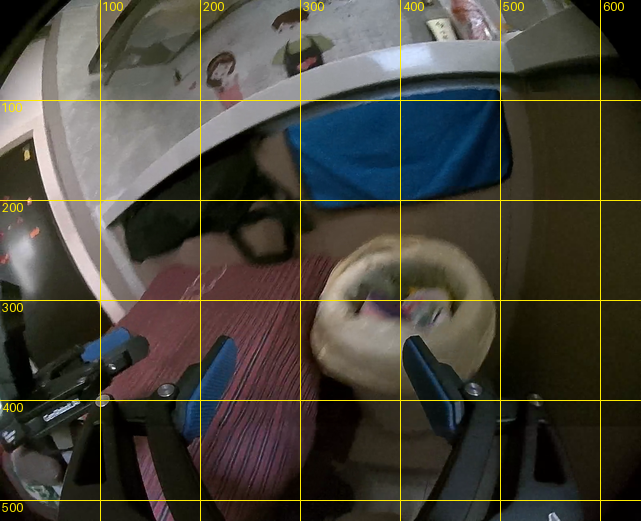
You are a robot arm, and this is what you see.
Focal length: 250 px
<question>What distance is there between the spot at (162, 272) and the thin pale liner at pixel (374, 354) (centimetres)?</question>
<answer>73.2</answer>
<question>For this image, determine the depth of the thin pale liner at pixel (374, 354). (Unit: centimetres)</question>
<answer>25.9</answer>
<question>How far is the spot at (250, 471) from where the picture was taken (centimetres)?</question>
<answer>21.5</answer>
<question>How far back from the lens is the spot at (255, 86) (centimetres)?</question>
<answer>81.0</answer>
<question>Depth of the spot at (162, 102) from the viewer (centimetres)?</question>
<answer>93.2</answer>
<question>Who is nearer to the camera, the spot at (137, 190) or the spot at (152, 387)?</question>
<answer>spot at (152, 387)</answer>
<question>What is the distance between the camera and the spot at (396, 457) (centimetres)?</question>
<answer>35.1</answer>
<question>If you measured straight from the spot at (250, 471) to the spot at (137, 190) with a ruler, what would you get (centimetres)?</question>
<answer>73.4</answer>
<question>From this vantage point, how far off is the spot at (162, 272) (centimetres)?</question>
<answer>69.9</answer>
